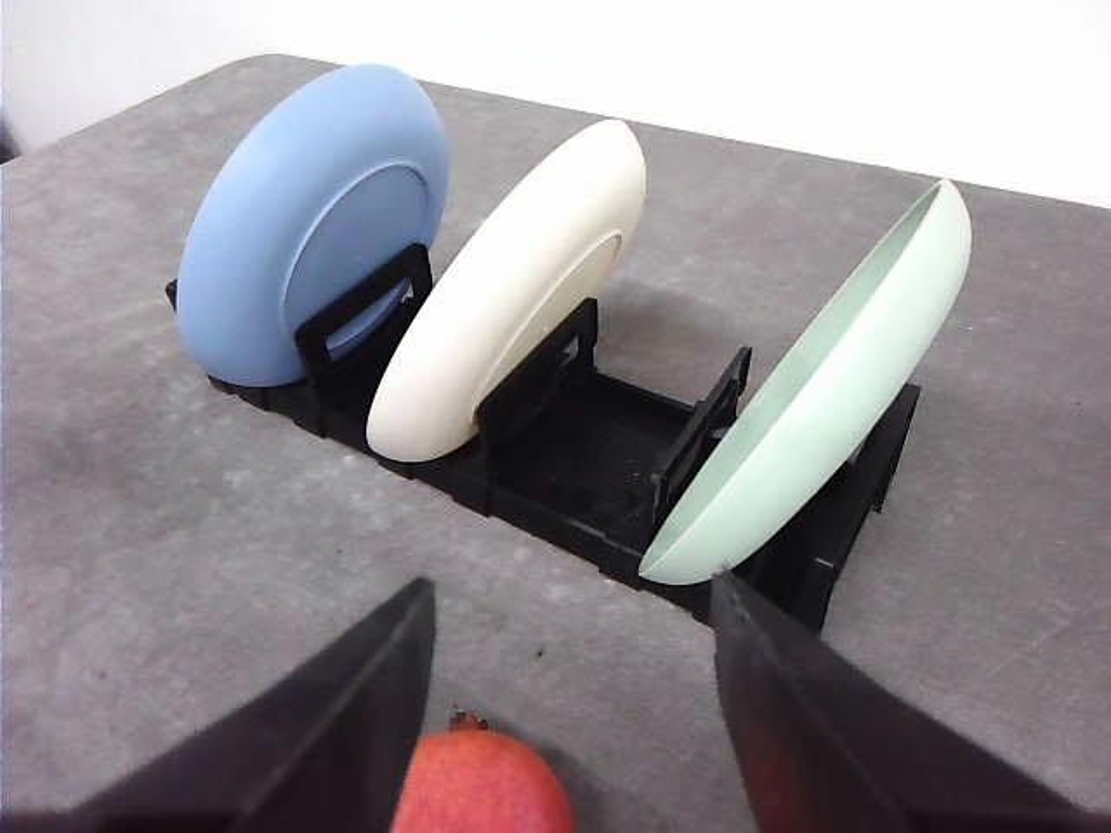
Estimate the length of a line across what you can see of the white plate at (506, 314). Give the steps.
Physical span ~ 18.5 cm
Edges: (374, 449), (639, 145)
Apparent span = sqrt((639 - 374)**2 + (449 - 145)**2) = 403 px
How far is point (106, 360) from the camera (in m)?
0.547
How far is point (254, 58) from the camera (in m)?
0.980
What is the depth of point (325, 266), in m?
0.422
